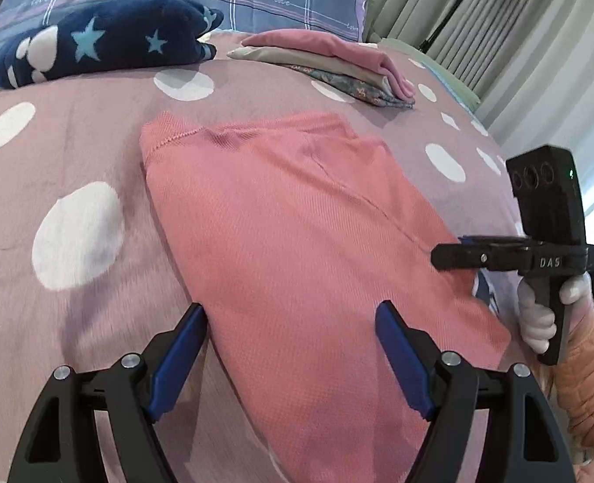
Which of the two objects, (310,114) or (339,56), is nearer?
(310,114)

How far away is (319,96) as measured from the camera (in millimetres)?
305

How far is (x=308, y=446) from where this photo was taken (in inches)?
3.53

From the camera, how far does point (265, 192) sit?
0.159 meters

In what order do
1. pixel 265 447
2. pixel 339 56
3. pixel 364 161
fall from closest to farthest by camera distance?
pixel 265 447 < pixel 364 161 < pixel 339 56

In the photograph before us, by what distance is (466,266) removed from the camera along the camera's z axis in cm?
16.4

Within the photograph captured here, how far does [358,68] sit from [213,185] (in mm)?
295

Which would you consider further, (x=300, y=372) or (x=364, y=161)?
(x=364, y=161)

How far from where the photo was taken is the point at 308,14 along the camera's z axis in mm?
768

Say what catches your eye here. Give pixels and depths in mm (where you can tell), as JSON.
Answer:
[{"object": "navy star-patterned blanket", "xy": [99, 46], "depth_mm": 176}, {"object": "dotted mauve bedcover", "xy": [55, 125]}, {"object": "salmon-pink knit garment", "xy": [296, 222], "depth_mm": 151}]

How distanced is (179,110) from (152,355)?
206 mm

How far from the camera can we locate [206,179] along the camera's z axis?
141 millimetres

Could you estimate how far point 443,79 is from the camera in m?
0.765

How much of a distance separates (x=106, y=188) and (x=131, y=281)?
0.218 feet

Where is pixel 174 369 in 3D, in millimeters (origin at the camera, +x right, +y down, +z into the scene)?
(-40, 42, 75)

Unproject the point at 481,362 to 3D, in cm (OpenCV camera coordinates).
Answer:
(13.4, 8.9, 14.9)

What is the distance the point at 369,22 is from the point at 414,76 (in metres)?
0.719

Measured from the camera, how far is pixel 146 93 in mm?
198
